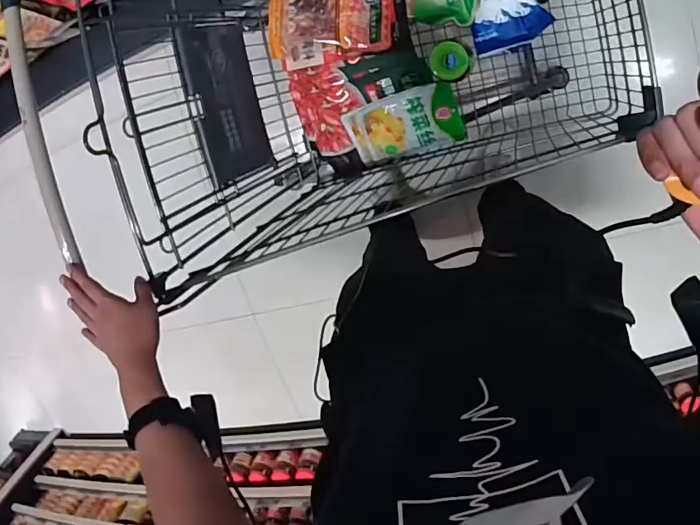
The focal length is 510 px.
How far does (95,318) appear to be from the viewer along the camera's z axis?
594 mm

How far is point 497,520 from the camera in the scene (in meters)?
0.25

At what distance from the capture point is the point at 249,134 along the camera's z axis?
82.4 cm

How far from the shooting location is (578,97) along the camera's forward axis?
83.1cm

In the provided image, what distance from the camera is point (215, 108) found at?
76.0 cm

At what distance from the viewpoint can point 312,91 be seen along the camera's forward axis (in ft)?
3.06

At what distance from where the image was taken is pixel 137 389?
21.09 inches

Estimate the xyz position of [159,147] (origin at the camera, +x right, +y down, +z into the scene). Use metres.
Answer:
(-0.275, -0.156, 0.672)

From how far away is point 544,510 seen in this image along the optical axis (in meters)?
0.24

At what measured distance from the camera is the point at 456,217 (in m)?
1.39
